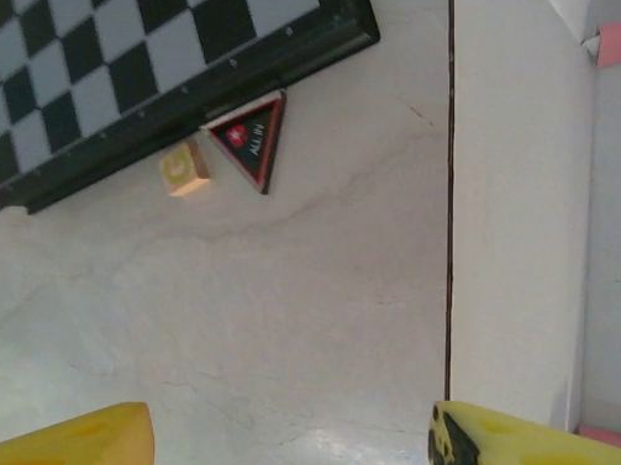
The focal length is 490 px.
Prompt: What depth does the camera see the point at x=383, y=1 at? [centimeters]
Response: Estimated at 29.3 centimeters.

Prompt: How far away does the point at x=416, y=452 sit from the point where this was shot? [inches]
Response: Its depth is about 11.7 inches.

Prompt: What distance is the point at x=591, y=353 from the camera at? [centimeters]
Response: Its depth is about 25.5 centimeters.

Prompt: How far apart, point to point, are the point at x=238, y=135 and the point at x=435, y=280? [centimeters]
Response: 16.0 centimeters or so.

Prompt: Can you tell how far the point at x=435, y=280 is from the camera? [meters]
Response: Close to 0.288 meters.

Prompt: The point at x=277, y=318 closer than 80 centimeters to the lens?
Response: Yes

